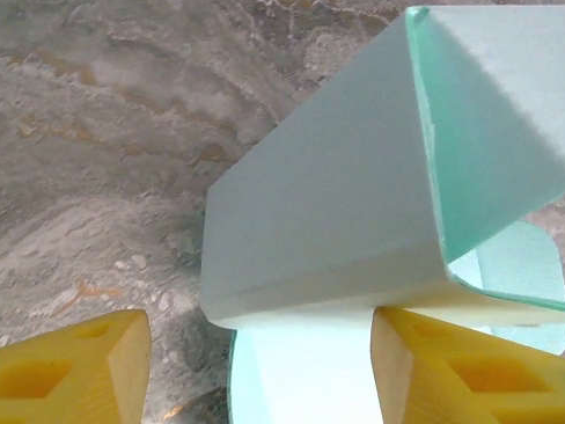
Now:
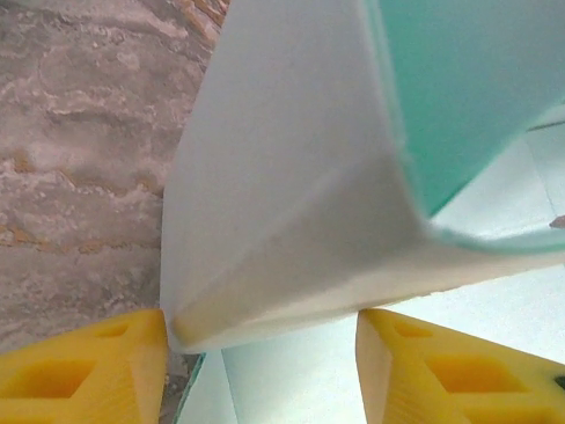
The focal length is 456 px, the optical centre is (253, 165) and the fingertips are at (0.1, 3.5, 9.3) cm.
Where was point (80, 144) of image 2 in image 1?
[131, 67]
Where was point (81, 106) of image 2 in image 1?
[134, 35]
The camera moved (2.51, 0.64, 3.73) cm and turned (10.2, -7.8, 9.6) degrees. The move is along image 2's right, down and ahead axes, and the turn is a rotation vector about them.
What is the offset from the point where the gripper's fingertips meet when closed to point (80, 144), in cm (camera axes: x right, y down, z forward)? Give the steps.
Same point in image 1: (131, 67)
Lens distortion: small
With the camera's turn undone = (131, 67) rotated by (-10.2, 7.8, -9.6) degrees = (190, 166)
Disparity in x = 190 - 80 = 110 px
Pixels from centre = 190 - 253 = -63 px
Depth = (focal length * move right - pixels from centre * move ahead) / disparity = (456 * 2.51 - (-63) * 3.73) / 110 = (1144.56 - (-234.99)) / 110 = 1379.55 / 110 = 12.5 cm
Right of the camera = (x - centre x) * depth / focal length = (80 - 253) * 12.5 / 456 = -4.7 cm
Down from the camera = (y - centre y) * depth / focal length = (144 - 165) * 12.5 / 456 = -0.6 cm
Offset = (right, down, depth) - fingertips = (-4.7, -0.6, 12.5) - (0.1, 3.5, 9.3) = (-4.8, -4.1, 3.2) cm
Would the fingertips close on that exact spot? no
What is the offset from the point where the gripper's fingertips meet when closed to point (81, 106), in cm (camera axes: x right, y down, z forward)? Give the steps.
Same point in image 1: (134, 35)
Lens distortion: small
With the camera's turn undone = (134, 35) rotated by (-10.2, 7.8, -9.6) degrees = (189, 137)
Disparity in x = 189 - 81 = 108 px
Pixels from centre = 189 - 253 = -64 px
Depth = (focal length * move right - pixels from centre * move ahead) / disparity = (456 * 2.51 - (-64) * 3.73) / 108 = (1144.56 - (-238.72)) / 108 = 1383.28 / 108 = 12.8 cm
Right of the camera = (x - centre x) * depth / focal length = (81 - 253) * 12.8 / 456 = -4.8 cm
Down from the camera = (y - centre y) * depth / focal length = (106 - 165) * 12.8 / 456 = -1.7 cm
Offset = (right, down, depth) - fingertips = (-4.8, -1.7, 12.8) - (0.1, 3.5, 9.3) = (-4.9, -5.2, 3.5) cm
Would the fingertips close on that exact spot? no
